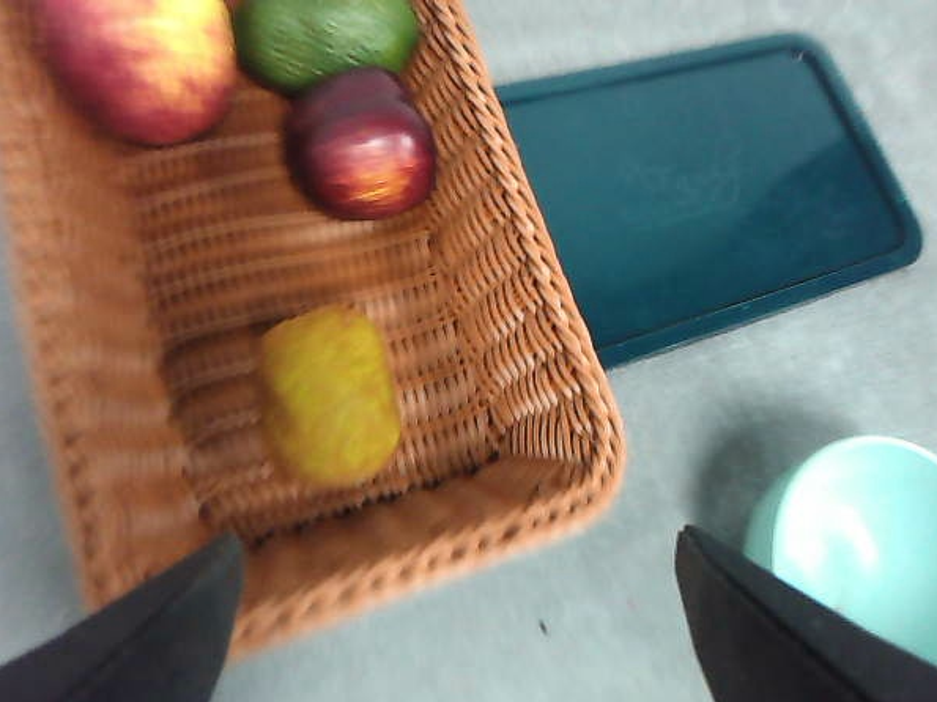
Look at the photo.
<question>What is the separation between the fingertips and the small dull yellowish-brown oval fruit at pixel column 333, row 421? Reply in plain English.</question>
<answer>roughly 0.149 m</answer>
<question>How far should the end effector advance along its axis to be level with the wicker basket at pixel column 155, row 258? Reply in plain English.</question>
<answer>0.205 m ahead.</answer>
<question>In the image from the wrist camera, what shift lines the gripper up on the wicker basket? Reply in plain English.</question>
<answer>Adjust 0.134 m left and 0.011 m up.</answer>
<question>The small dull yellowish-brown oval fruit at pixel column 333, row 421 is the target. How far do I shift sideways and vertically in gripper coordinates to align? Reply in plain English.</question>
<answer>Move the gripper 0.049 m left and 0.036 m down.</answer>
